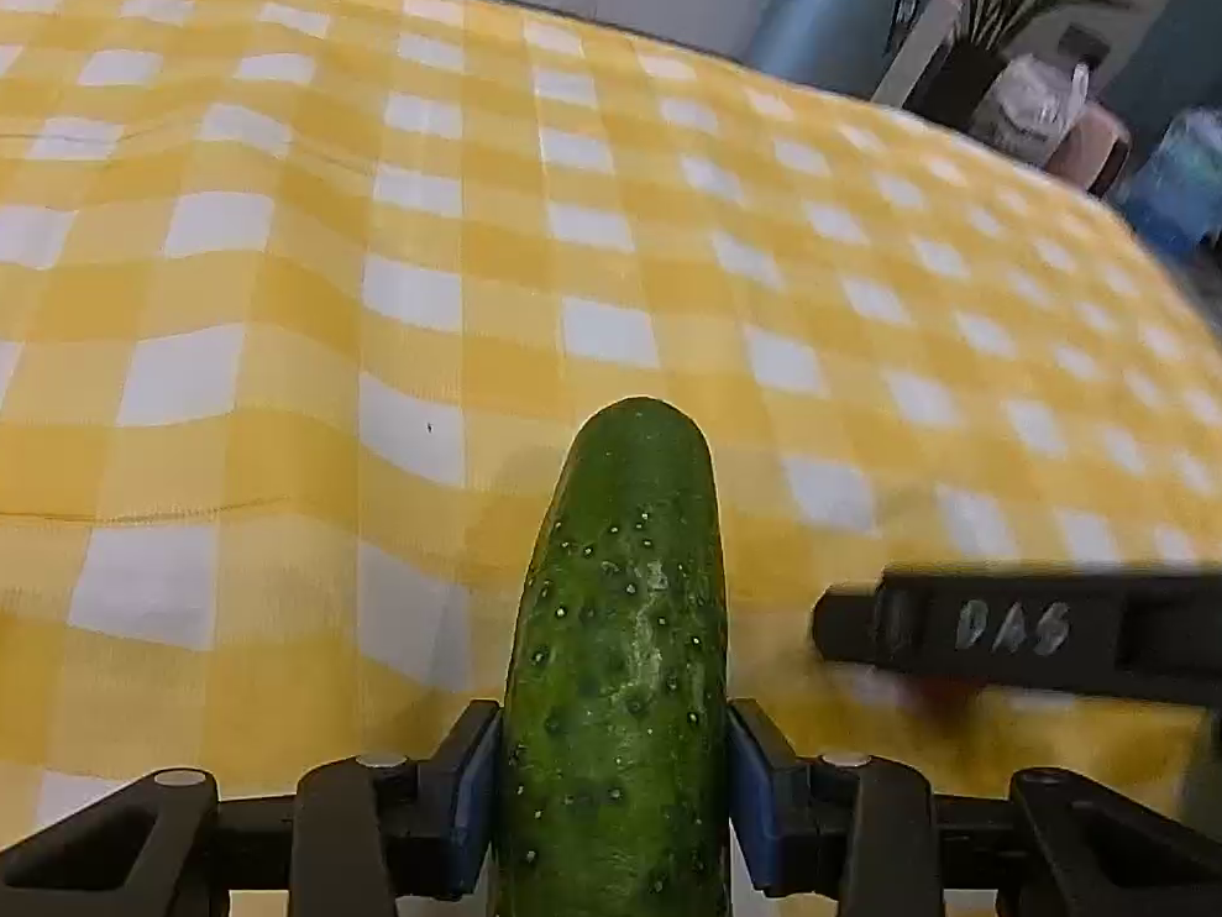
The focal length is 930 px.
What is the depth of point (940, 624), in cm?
17.8
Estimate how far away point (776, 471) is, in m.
0.270
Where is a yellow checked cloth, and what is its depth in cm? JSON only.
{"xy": [187, 272], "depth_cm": 22.1}
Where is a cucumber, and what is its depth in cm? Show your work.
Pixel: (619, 667)
Edge pixels: (505, 688), (725, 688)
Size in the image = 725 - 505 = 220 px
Physical size ≈ 3.4 cm
Depth = focal length · physical size / size in the image = 930 · 3.4 / 220 = 14.4 cm
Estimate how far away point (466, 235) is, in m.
0.287
